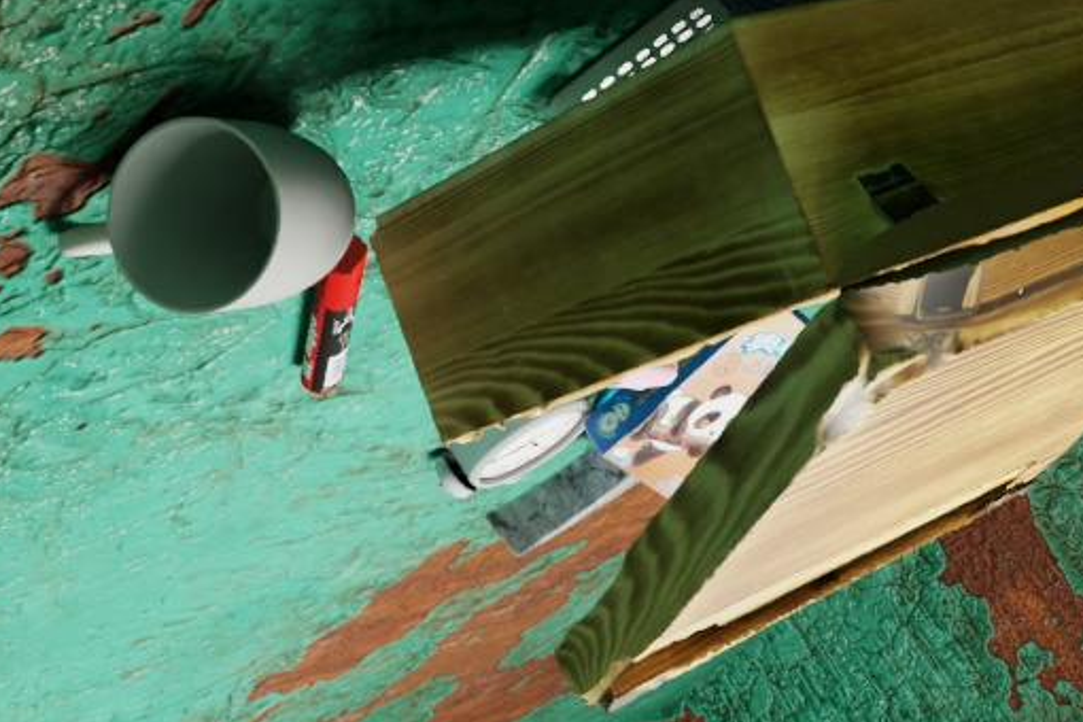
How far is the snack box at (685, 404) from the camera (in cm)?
126.8
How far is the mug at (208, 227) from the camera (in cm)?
74.7
